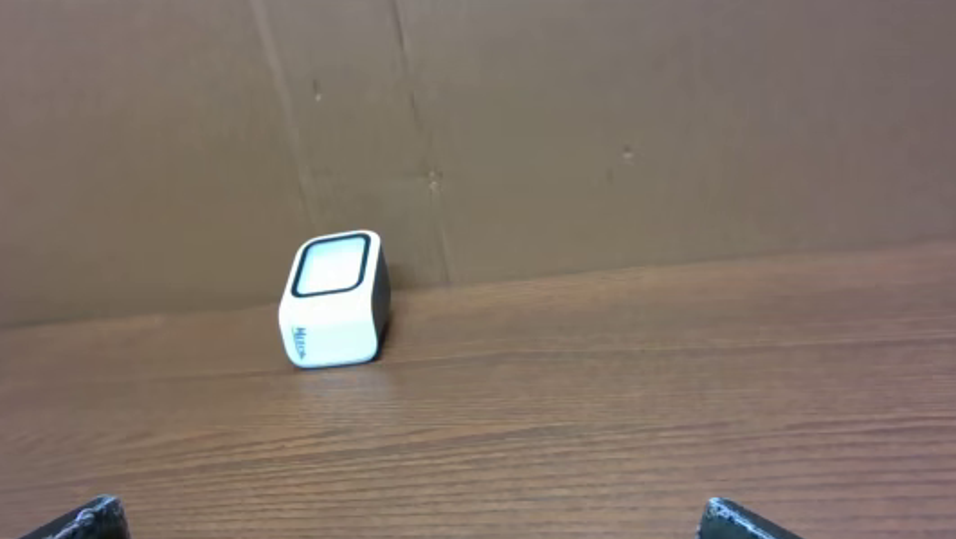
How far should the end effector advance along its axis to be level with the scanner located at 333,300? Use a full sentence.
Along the tool axis, the scanner located at 333,300 sits beyond the tool tip by 41.1 cm.
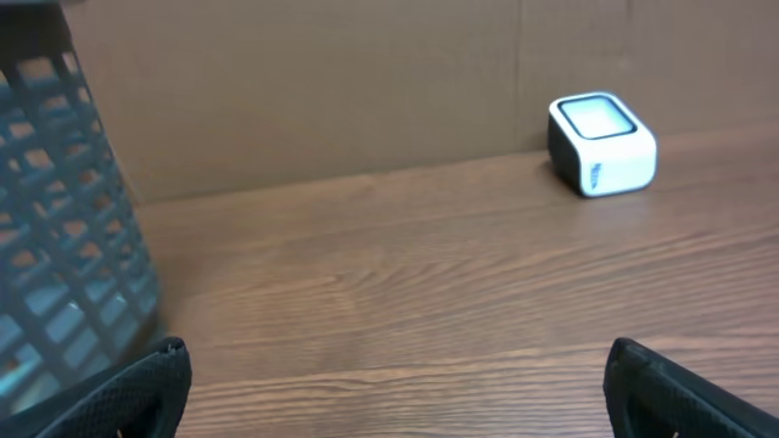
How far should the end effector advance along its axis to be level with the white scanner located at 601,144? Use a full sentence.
Along the tool axis, the white scanner located at 601,144 sits beyond the tool tip by 37.3 cm.
